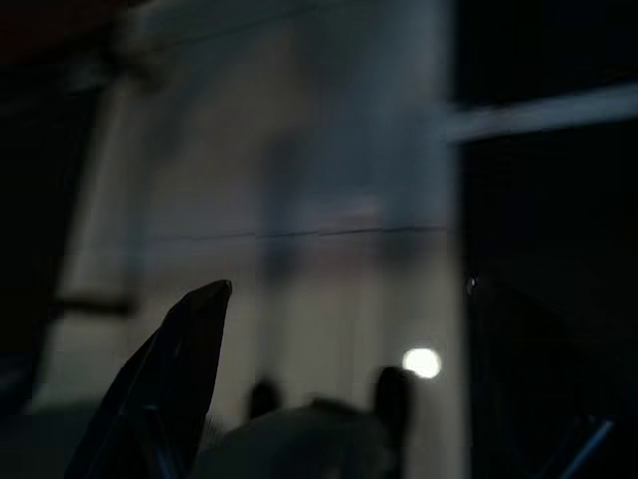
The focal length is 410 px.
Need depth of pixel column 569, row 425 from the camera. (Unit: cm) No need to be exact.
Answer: It's roughly 7 cm from the lens.
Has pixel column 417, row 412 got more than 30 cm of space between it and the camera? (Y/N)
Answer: Y
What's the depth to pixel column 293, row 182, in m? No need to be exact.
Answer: It's 0.84 m away.
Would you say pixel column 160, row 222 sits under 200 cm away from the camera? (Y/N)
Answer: Y
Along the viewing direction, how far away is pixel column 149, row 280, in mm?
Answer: Depth: 867 mm.
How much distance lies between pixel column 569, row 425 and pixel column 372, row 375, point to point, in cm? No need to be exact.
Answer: Approximately 61 cm.
